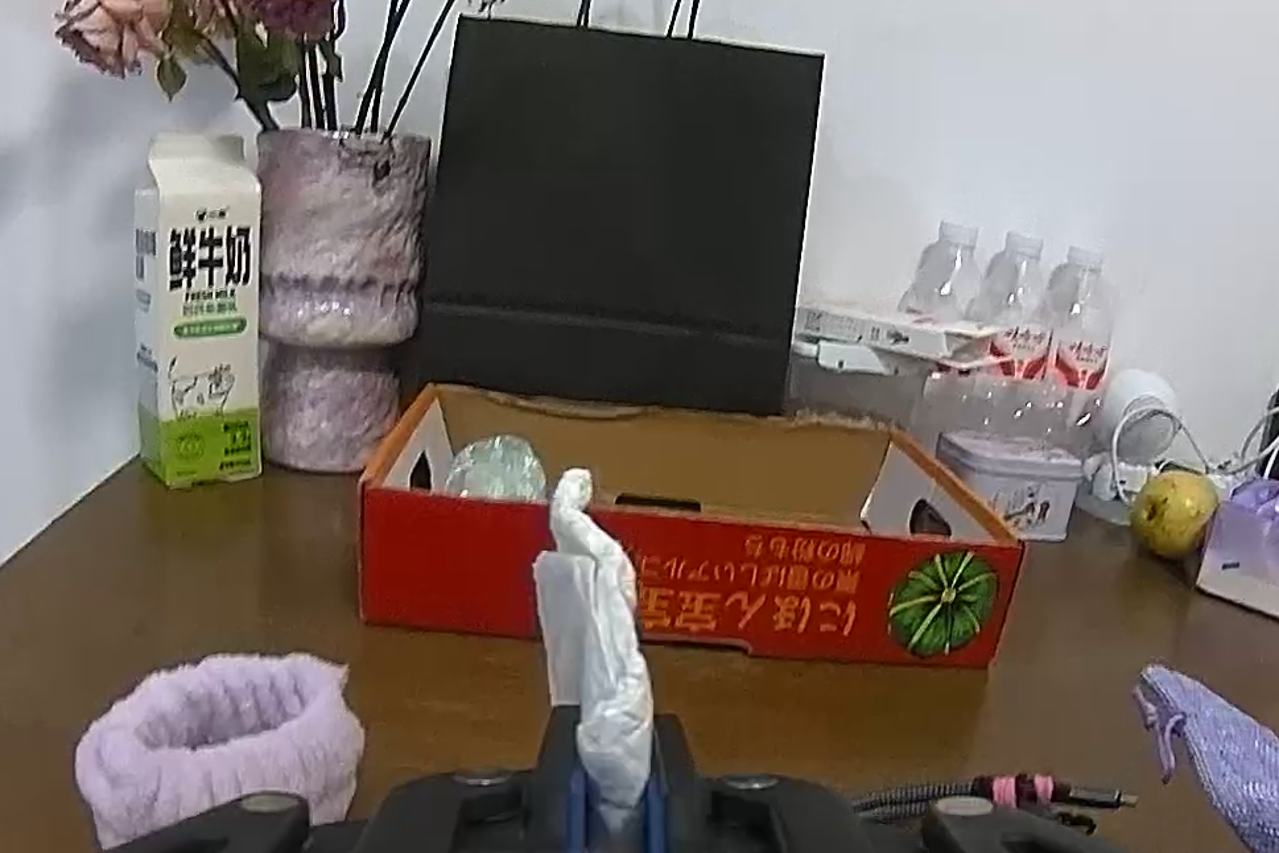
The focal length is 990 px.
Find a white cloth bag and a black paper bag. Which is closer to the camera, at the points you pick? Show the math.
White cloth bag: pixel (599, 655), depth ≈ 12.1 cm
Black paper bag: pixel (623, 219), depth ≈ 64.4 cm
Compare the depths: 12.1 < 64.4
Answer: white cloth bag
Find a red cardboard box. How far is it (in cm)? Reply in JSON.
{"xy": [689, 589], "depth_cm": 46.4}
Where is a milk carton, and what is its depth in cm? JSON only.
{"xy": [197, 312], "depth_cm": 59.5}
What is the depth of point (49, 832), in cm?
28.4
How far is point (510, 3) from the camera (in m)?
0.695
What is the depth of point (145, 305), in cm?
59.6
